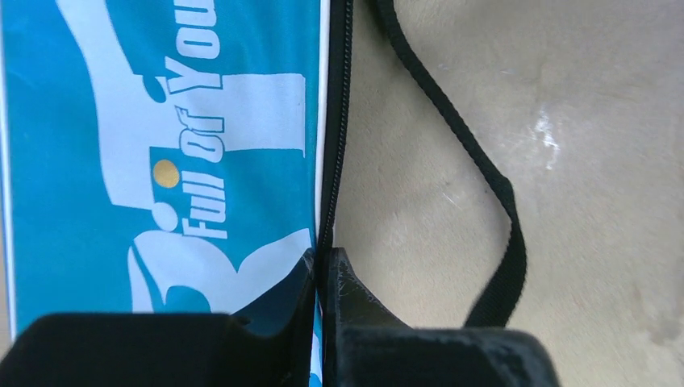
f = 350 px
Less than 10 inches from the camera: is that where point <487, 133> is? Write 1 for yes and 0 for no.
1
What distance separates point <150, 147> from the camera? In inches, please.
about 5.5 inches
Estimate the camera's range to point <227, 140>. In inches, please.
about 5.3 inches
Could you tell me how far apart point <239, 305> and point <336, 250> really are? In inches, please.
about 2.2 inches
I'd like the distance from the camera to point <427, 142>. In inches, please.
about 6.1 inches
